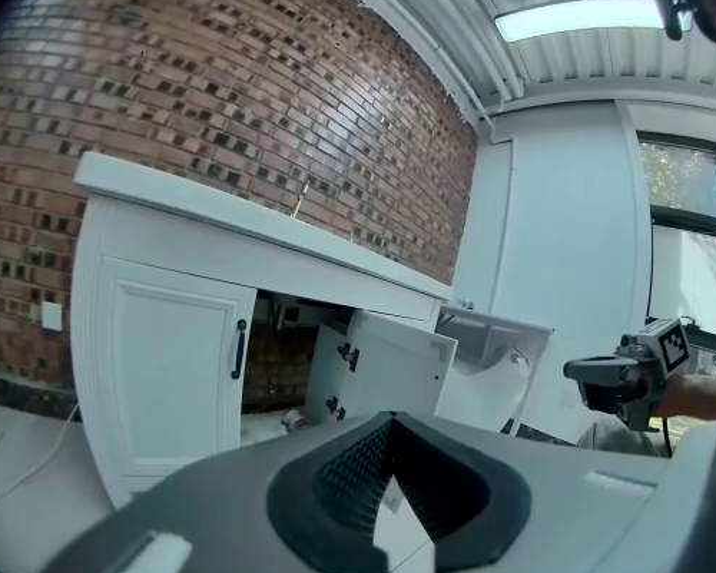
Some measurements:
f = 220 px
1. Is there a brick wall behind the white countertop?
Yes, a brick wall rises behind the countertop.
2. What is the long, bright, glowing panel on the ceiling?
A ceiling light
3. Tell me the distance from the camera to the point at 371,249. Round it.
approx. 46 in
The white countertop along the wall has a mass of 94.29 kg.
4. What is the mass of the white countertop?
94.29 kg
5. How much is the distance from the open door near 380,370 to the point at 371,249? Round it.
approx. 31 in
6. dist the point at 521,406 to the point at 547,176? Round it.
approx. 67 in
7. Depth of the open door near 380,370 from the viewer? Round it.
approx. 19 in
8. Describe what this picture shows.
A gripper is in front of a white cabinet with one door open, set against a brick wall, while another gripper is held at the right near a window.
